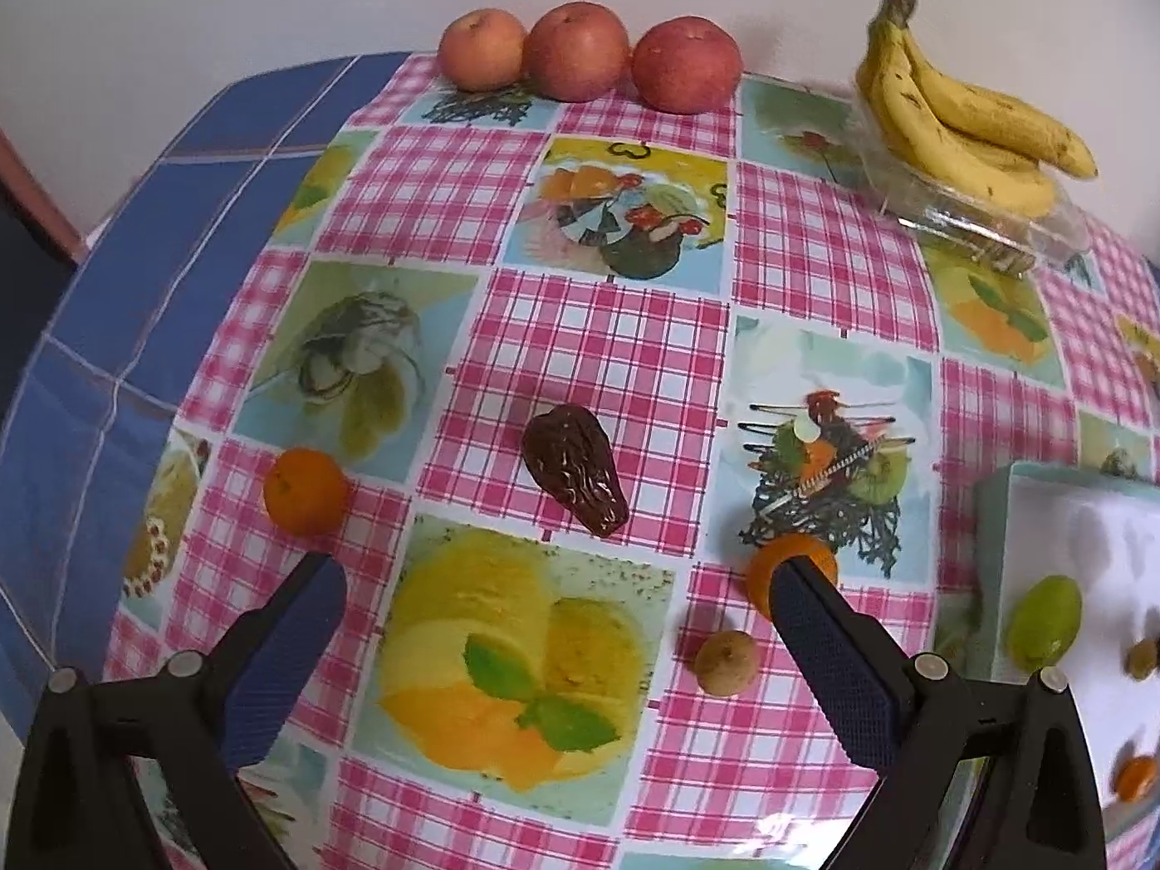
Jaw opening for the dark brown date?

3.0 centimetres

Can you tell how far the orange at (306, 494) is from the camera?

19.2 centimetres

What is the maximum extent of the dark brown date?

5.4 centimetres

